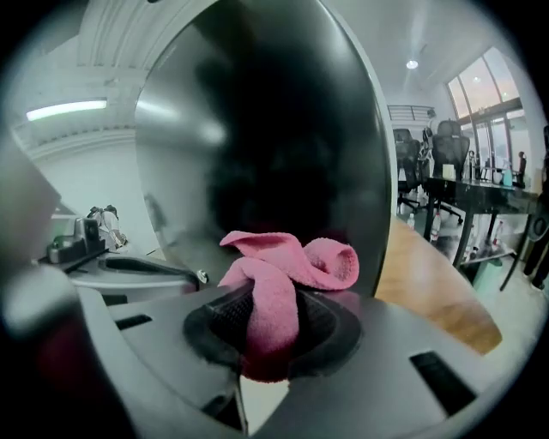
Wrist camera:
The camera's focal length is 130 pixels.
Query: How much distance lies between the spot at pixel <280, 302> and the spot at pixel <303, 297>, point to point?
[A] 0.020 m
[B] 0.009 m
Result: [A] 0.020 m
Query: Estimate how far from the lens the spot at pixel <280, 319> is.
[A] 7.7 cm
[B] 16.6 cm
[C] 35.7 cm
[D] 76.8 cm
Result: [A] 7.7 cm
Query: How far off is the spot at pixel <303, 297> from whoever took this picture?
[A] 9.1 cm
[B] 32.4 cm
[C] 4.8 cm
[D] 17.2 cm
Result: [A] 9.1 cm
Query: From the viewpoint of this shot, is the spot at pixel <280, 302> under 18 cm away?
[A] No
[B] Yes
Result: [B] Yes
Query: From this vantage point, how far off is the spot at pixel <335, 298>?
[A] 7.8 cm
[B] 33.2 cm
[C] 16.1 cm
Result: [A] 7.8 cm
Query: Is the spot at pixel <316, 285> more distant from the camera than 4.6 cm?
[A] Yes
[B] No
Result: [A] Yes
